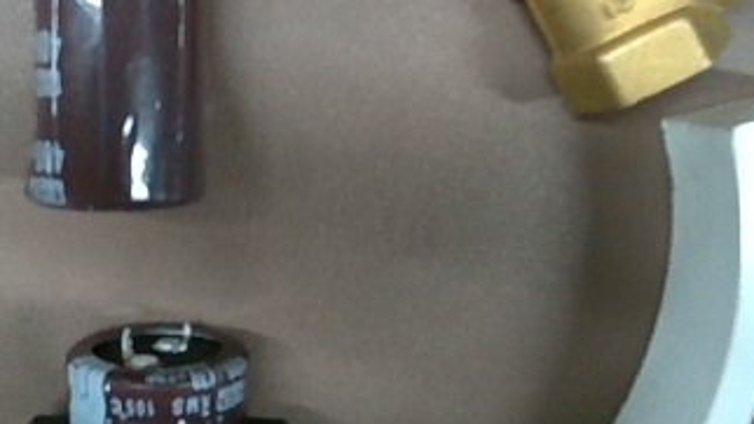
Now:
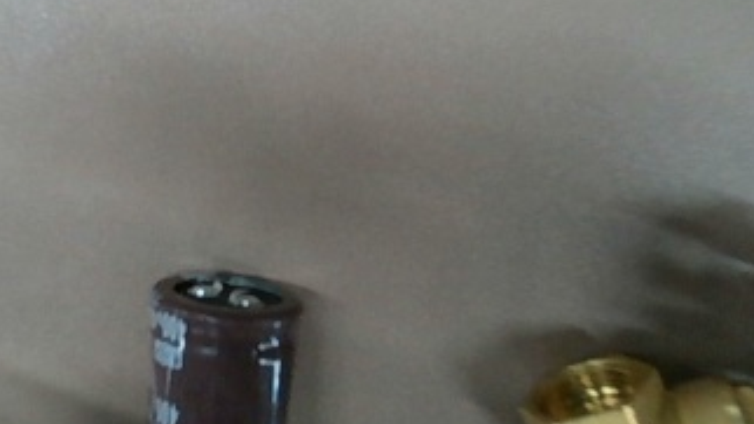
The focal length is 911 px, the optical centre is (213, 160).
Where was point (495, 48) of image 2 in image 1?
out of view
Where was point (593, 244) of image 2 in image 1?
out of view
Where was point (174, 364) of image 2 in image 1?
out of view
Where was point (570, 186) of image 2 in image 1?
out of view
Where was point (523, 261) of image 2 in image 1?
out of view
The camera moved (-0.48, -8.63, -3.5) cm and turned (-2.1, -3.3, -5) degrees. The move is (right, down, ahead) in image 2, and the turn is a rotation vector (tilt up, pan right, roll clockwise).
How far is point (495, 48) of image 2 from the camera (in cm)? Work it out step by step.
Match in image 1: out of view, so can't triangulate
Depth by eye ≈ 18.0 cm
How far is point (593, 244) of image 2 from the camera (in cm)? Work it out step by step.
Match in image 1: out of view, so can't triangulate
Depth by eye ≈ 18.3 cm
